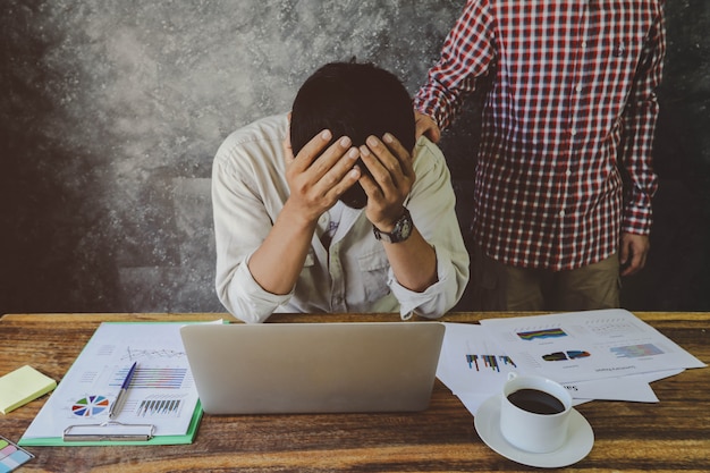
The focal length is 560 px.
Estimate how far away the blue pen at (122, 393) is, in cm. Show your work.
Edge pixels: (136, 361), (109, 418)
Physical size across the view ≈ 10.6 cm
Size in the image = √((136 − 109)² + (418 − 361)²) = 63 px
Distance from the camera = focal length × physical size ÷ size in the image = 560 × 10.6 ÷ 63 = 94.2 cm
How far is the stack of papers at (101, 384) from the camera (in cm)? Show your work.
Edge pixels: (23, 433), (196, 433)
Physical size across the view ≈ 29.4 cm
Size in the image = 196 − 23 = 173 px
Distance from the camera = focal length × physical size ÷ size in the image = 560 × 29.4 ÷ 173 = 95.2 cm
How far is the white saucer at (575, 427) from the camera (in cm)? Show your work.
Edge pixels: (473, 424), (594, 444)
Physical size across the view ≈ 18.4 cm
Size in the image = √((594 − 473)² + (444 − 424)²) = 123 px
Distance from the camera = focal length × physical size ÷ size in the image = 560 × 18.4 ÷ 123 = 83.8 cm
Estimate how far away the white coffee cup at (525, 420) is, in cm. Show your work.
Edge pixels: (536, 376), (536, 453)
Physical size across the view ≈ 11.4 cm
Size in the image = 453 − 376 = 77 px
Distance from the camera = focal length × physical size ÷ size in the image = 560 × 11.4 ÷ 77 = 82.9 cm
